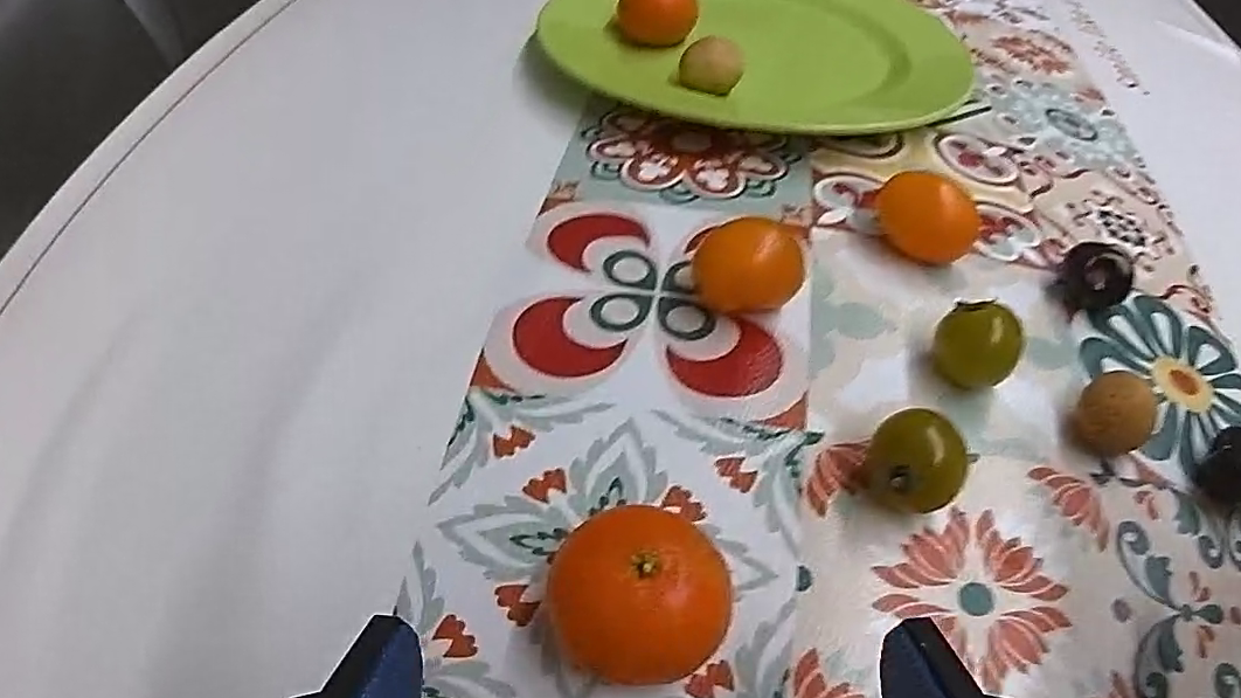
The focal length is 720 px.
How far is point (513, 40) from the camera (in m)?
0.340
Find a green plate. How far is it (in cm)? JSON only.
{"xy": [837, 56], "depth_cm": 32.2}
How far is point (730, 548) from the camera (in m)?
0.181
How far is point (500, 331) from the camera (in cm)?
22.1
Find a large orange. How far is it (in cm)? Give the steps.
Position in the image: (636, 584)
Edge pixels: (551, 566), (729, 625)
Apparent span = √((729 − 551)² + (625 − 566)²) = 188 px
Actual span ≈ 4.0 cm
Depth = focal length × actual span ÷ apparent span = 720 × 4.0 ÷ 188 = 15.3 cm
